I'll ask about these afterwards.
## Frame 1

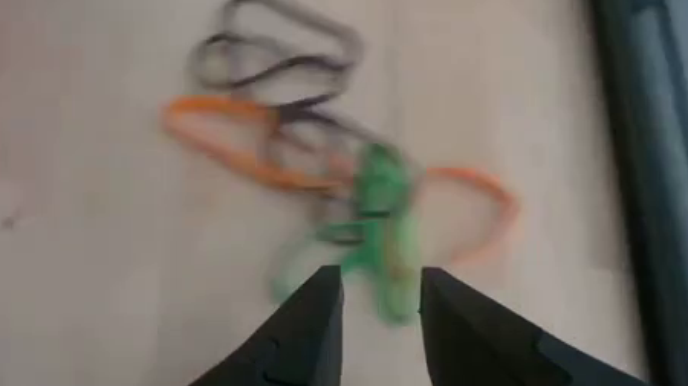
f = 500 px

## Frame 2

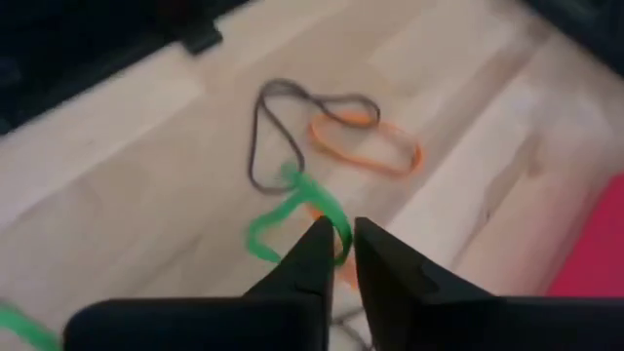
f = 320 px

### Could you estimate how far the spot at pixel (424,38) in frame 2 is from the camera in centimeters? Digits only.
25.7

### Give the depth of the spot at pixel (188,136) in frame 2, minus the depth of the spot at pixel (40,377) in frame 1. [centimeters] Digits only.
3.0

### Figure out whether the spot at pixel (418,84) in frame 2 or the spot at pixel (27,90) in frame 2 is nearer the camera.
spot at pixel (27,90) in frame 2

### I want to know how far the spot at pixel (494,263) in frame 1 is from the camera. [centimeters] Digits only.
21.6

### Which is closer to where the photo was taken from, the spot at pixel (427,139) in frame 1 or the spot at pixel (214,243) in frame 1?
spot at pixel (214,243) in frame 1

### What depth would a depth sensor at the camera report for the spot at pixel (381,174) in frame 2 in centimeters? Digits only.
20.2

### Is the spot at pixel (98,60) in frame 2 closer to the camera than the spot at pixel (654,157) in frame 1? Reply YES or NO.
YES

